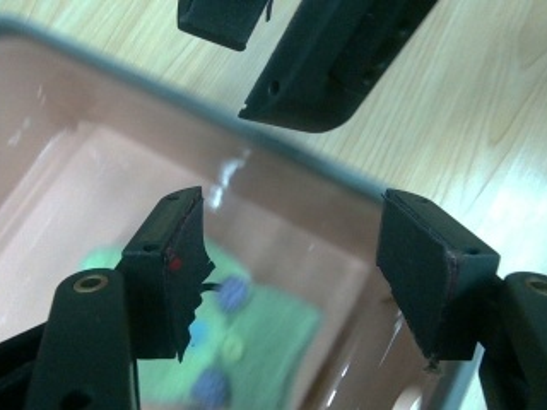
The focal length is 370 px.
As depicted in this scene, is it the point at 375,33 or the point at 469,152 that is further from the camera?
the point at 469,152

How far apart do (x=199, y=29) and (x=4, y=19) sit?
0.127 metres

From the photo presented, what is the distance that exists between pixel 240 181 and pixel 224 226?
1.23 inches

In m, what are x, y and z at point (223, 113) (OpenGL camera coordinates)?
(-0.020, 0.036, -0.147)

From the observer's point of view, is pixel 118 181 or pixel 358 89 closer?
pixel 358 89

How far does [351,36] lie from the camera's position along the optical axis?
7.1 cm

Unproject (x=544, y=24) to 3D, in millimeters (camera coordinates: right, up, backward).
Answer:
(177, 118, -249)

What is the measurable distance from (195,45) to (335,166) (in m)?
0.186

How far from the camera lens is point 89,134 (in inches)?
9.76

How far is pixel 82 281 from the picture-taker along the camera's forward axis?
71 mm

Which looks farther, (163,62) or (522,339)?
(163,62)

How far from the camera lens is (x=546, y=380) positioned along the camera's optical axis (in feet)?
0.170

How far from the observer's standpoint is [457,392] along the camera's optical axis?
0.107 meters

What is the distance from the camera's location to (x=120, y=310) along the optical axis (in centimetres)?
6.2

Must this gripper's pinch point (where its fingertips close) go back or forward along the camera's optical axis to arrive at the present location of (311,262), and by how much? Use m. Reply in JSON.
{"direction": "forward", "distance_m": 0.098}

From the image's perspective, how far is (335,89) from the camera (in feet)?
0.258

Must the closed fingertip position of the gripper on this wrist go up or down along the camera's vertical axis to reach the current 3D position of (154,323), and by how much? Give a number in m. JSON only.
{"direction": "down", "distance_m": 0.017}

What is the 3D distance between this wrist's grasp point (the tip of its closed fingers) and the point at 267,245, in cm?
10.4

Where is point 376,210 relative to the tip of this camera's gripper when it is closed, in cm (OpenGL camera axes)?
(3.4, 0.5, -2.8)

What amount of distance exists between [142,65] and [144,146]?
2.68 inches

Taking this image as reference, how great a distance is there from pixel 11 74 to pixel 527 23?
1.052 ft

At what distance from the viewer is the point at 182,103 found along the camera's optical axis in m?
0.151

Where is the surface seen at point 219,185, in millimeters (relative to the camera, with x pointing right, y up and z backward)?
(-33, 12, -227)

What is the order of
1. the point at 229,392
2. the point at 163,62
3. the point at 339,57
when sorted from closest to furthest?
the point at 339,57, the point at 229,392, the point at 163,62

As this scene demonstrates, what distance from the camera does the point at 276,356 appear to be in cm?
19.7

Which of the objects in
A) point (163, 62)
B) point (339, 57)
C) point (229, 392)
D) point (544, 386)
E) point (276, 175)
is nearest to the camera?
point (544, 386)
